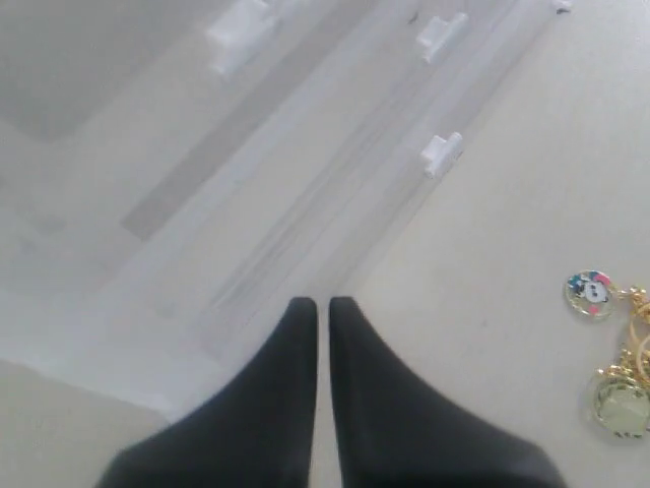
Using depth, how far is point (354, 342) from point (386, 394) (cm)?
2.2

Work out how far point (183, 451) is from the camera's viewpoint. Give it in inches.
2.2

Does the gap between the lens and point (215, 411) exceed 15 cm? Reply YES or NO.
NO

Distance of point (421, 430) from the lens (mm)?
58

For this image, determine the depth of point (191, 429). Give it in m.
0.064

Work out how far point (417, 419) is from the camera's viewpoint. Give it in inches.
2.4

